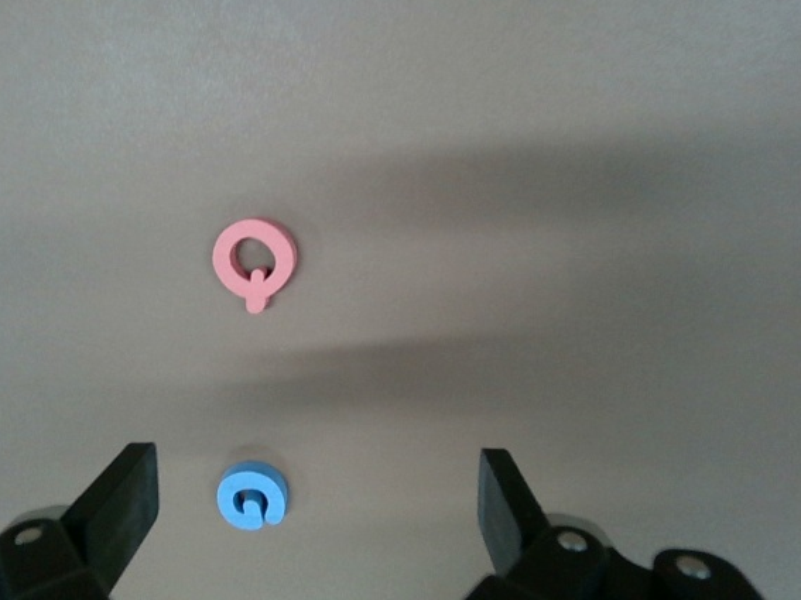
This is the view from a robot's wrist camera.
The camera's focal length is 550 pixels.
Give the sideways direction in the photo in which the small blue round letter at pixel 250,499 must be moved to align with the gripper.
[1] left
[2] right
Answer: [2] right
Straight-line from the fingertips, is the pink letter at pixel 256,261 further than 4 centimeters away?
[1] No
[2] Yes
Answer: [2] Yes
